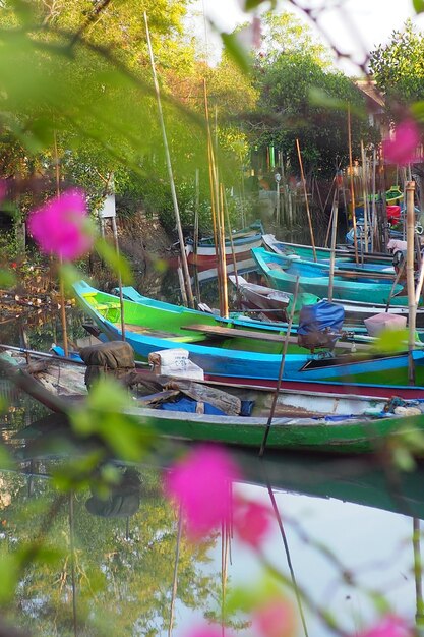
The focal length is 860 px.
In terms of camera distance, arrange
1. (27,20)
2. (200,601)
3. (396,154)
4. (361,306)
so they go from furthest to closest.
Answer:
(361,306), (200,601), (396,154), (27,20)

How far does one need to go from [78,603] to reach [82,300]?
586 cm

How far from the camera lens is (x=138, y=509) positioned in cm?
549

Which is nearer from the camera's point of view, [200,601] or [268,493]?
[200,601]

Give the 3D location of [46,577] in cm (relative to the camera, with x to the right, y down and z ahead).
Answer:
(-75, 117, 389)

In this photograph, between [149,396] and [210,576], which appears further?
[149,396]

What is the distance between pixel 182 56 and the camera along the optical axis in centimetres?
852

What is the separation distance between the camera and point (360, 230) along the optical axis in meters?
16.4

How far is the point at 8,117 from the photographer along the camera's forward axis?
3.22 feet

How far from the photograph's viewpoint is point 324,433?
231 inches

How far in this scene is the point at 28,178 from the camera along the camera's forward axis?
1052mm

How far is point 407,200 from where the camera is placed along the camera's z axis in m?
6.24

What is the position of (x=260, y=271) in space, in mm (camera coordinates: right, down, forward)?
(747, -723, 13195)

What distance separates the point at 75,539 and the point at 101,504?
2.00 feet

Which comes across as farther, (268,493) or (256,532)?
(268,493)

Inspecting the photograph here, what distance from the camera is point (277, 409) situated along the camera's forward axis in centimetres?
665

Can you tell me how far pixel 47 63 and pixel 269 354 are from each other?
6464mm

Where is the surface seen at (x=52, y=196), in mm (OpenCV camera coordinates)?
(-224, -171, 1211)

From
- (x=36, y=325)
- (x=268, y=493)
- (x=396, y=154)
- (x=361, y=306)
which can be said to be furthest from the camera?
(x=36, y=325)

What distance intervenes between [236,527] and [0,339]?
25.3ft

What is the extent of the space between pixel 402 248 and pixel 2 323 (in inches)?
214

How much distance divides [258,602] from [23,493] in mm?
5218

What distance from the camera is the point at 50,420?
7.32 metres
